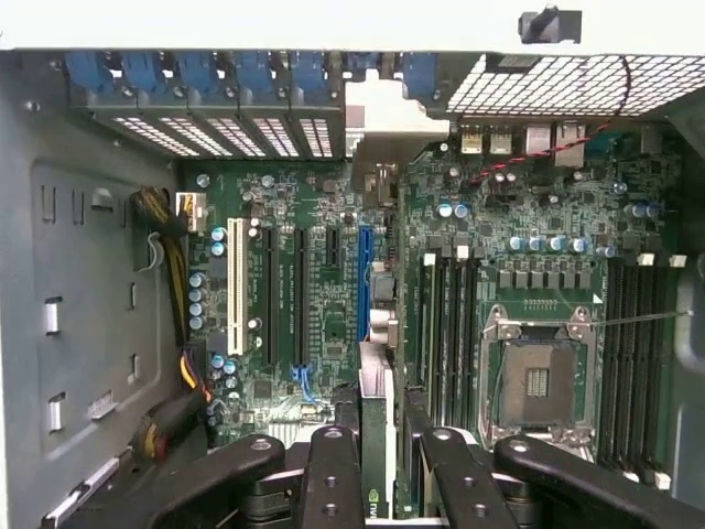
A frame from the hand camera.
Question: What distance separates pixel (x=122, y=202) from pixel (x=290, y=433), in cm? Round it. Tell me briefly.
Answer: Around 17 cm.

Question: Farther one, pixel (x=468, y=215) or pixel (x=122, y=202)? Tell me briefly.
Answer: Pixel (x=468, y=215), by depth.

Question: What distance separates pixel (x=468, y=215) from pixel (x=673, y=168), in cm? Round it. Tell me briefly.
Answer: About 14 cm, straight-line.

